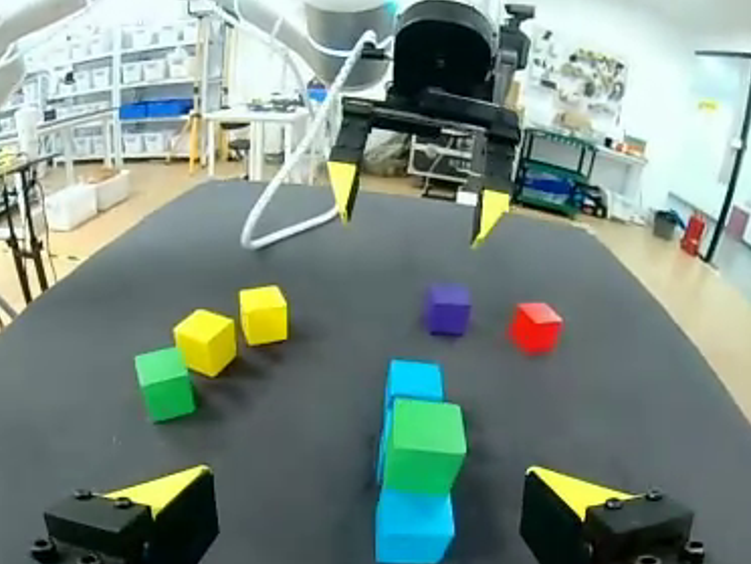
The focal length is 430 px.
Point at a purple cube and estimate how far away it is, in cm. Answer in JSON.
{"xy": [445, 300], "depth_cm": 33.4}
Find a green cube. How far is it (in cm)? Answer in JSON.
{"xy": [426, 431], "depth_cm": 17.1}
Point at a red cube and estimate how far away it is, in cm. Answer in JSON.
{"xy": [535, 328], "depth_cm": 32.6}
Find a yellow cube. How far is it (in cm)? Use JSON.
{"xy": [206, 334], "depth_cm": 25.7}
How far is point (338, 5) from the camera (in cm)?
33.6
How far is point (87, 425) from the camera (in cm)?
20.9
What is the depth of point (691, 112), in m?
3.484
